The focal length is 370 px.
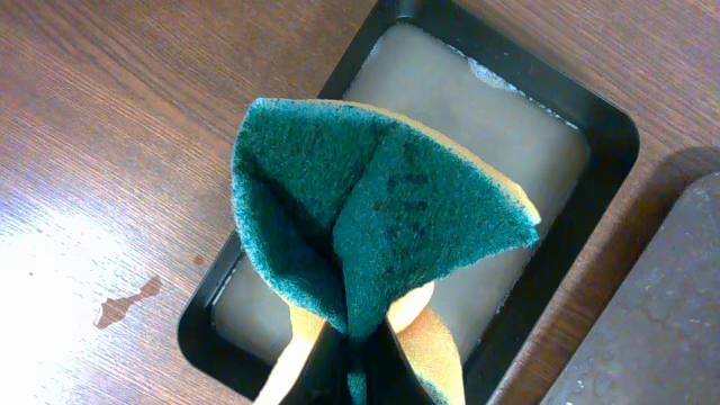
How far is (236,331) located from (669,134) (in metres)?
0.348

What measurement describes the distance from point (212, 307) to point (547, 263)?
0.230m

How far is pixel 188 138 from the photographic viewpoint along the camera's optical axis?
257 mm

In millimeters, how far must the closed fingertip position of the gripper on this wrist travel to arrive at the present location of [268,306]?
176

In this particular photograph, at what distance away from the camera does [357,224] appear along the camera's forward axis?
83mm

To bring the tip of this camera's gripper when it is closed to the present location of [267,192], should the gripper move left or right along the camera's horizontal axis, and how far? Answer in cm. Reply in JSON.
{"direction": "left", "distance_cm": 2.1}

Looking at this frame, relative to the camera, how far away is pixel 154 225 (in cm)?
25.5

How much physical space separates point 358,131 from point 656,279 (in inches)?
11.69

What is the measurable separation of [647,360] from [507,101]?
217 mm

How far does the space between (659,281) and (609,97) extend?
14.2 cm

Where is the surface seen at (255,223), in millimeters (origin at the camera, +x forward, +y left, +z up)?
(82, 24, -5)

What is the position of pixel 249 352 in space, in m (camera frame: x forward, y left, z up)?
(0.254, 0.078, -0.104)

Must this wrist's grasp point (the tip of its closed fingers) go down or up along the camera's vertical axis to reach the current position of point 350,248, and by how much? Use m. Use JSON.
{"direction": "up", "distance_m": 0.023}

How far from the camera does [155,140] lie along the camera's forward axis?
25.6cm

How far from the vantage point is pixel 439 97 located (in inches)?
10.19

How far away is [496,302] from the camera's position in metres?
0.262

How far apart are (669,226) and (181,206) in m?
0.354

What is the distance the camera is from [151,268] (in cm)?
25.5

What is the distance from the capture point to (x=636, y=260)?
0.267 metres

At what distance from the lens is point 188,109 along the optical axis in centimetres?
25.7

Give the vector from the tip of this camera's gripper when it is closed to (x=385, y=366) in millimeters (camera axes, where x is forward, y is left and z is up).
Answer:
(-30, -5, 5)

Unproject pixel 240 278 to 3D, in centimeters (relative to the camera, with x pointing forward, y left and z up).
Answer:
(25.3, 8.4, -5.2)
